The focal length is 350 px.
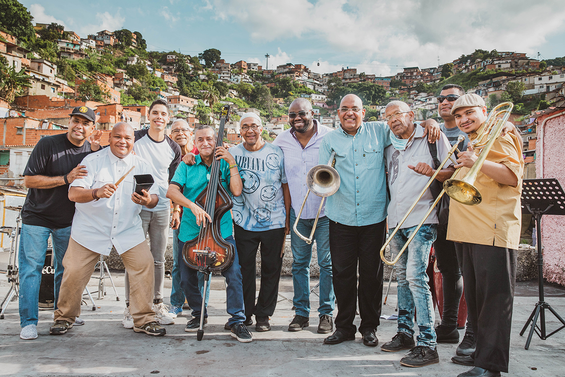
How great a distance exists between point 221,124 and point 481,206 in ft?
8.24

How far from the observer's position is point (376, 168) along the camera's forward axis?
351 cm

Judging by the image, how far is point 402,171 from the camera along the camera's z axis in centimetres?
329

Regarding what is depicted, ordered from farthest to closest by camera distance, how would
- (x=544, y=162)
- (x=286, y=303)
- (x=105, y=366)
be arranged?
(x=544, y=162) > (x=286, y=303) > (x=105, y=366)

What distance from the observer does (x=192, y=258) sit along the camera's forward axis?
343 cm

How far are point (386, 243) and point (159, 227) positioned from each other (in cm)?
265

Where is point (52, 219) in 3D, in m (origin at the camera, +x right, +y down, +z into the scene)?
(-2.42, 0.33, 3.72)

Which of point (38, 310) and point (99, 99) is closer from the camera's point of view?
point (38, 310)

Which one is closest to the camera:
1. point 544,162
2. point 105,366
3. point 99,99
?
point 105,366

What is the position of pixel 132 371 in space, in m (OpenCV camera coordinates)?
(-1.15, 1.40, 2.71)

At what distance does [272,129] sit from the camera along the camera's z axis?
75.4m

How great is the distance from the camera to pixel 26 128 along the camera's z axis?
117 feet

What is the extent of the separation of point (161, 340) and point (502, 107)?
12.1 feet

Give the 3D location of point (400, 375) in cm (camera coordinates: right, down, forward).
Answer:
(90, 142, 270)

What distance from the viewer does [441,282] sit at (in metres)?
3.96

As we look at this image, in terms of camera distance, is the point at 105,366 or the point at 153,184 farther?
the point at 153,184

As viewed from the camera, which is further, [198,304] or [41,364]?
[198,304]

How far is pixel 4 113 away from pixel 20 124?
17.2 feet

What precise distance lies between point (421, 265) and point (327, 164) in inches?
49.5

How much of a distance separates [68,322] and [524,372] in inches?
164

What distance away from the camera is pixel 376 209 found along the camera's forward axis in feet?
11.3

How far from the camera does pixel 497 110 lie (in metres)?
2.85

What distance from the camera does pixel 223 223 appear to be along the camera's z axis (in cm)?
370
